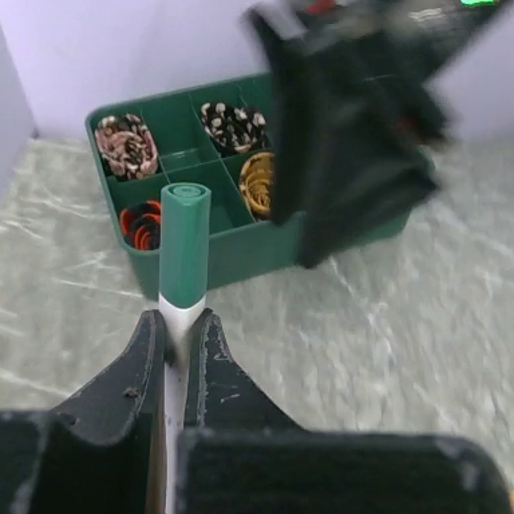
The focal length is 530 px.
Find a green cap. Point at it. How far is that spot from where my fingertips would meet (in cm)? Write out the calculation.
Where the fingertips would meet: at (187, 325), depth ≈ 14.9 cm
Green cap: at (185, 236), depth ≈ 12.4 cm
Forward = object depth − fingertip depth = 12.4 − 14.9 = -2.5 cm
Right of the fingertips ≈ 0.0 cm
Down from the fingertips ≈ -2.4 cm
Total distance = √(forward² + right² + down²) = √((-2.5)² + 0.0² + (-2.4)²) = 3.5 cm
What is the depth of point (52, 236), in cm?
57.4
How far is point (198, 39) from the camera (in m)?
0.620
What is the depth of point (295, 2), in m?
0.233
